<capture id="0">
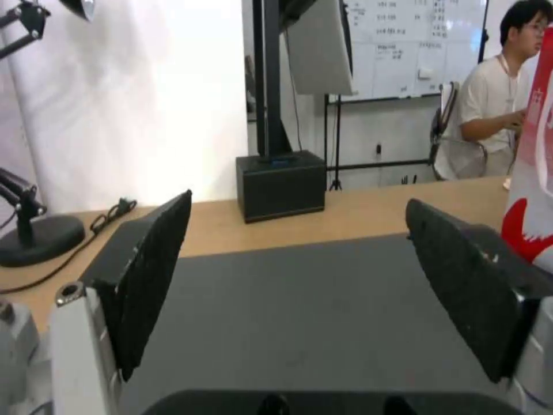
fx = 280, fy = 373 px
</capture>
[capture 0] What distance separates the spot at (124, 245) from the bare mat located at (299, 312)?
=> 0.341 m
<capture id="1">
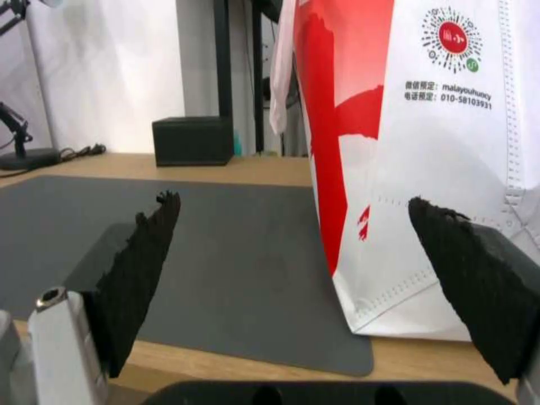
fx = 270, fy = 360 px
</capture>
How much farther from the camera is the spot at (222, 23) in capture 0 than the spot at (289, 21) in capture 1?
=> 0.416 m
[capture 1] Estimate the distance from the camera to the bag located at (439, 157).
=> 0.207 m
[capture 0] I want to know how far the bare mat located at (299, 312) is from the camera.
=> 0.404 m
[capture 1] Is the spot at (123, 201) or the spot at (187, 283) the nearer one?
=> The spot at (187, 283)
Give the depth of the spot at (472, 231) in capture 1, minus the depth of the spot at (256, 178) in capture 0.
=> -0.540 m
